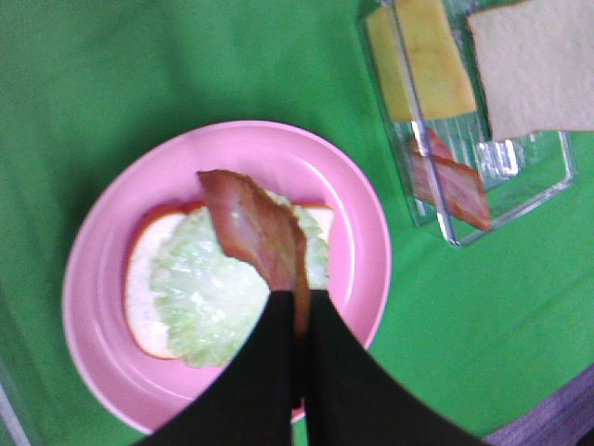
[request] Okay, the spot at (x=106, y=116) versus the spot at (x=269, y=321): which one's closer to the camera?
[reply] Going with the spot at (x=269, y=321).
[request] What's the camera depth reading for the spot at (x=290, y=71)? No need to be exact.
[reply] Around 32 cm.
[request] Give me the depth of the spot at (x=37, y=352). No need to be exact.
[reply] It's 27 cm away.
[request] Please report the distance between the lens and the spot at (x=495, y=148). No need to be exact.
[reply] It's about 40 cm away.
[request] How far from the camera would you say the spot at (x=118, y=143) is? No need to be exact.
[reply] Maybe 28 cm.
